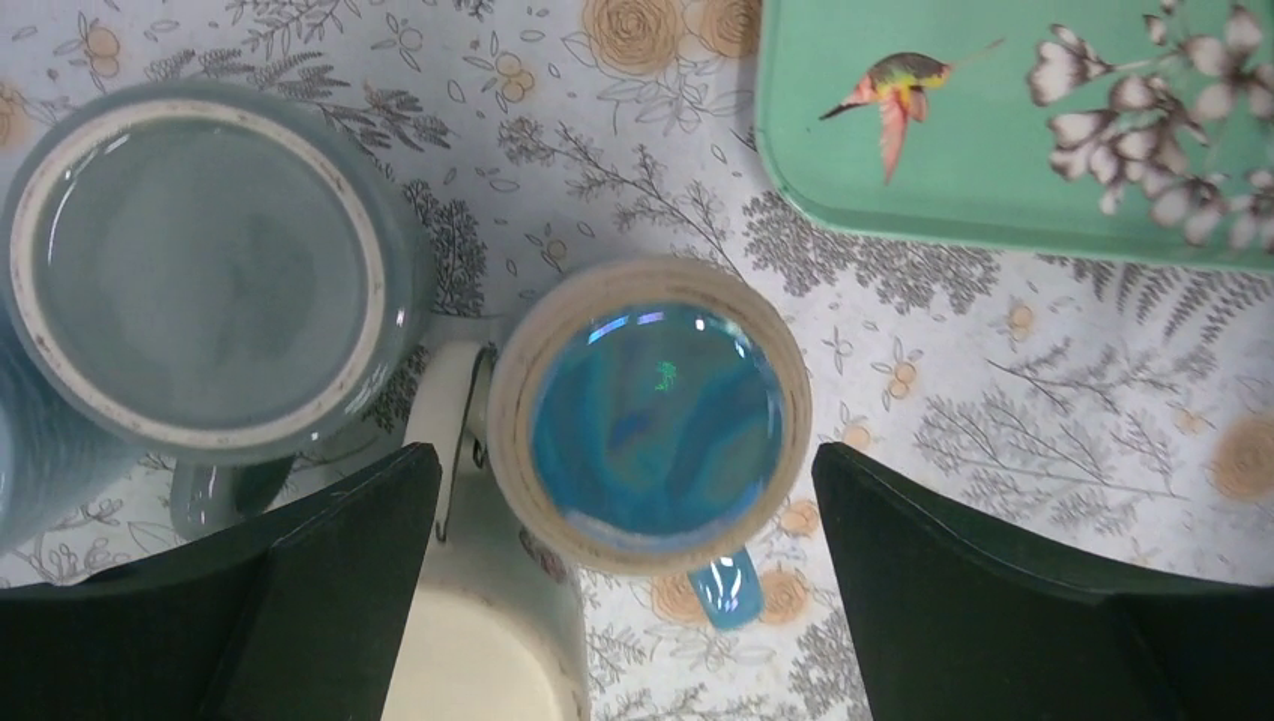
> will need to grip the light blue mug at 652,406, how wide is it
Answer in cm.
8.0
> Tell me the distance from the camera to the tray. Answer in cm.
27.7
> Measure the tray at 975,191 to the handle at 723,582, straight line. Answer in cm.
20.3
